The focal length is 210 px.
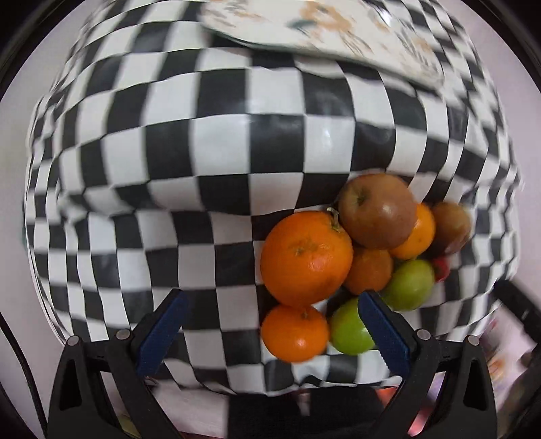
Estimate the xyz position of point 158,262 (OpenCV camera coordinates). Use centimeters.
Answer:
(-13.1, 3.9, 21.3)

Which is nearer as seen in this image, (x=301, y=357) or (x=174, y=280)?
(x=301, y=357)

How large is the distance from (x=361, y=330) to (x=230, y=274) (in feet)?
0.484

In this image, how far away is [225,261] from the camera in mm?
215

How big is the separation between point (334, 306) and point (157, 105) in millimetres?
262

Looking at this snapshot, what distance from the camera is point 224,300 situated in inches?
8.45

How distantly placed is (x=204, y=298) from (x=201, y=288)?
0.013m

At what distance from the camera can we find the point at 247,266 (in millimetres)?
216

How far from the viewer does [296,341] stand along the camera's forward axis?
16.8 centimetres

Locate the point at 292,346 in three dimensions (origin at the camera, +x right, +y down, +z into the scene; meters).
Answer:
(0.019, 0.108, 0.167)

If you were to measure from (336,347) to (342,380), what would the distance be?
63mm

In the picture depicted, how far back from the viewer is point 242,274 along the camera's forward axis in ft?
0.708

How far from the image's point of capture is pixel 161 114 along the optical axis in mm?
121

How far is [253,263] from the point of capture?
0.708ft

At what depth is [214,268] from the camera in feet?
0.706

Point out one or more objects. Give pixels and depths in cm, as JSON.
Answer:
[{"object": "small orange", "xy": [295, 332], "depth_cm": 17.2}]
